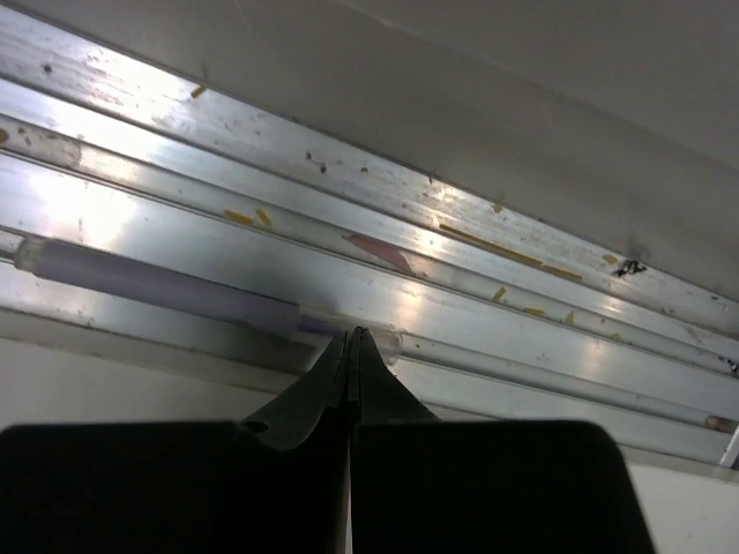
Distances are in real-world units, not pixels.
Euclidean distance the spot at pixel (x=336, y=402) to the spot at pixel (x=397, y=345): 82 millimeters
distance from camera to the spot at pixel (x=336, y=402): 88 millimeters
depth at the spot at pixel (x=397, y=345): 168 millimeters
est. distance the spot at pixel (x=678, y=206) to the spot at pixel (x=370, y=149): 132 millimeters
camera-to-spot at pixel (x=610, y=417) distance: 206 millimeters
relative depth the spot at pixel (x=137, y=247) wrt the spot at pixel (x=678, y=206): -55 millimeters
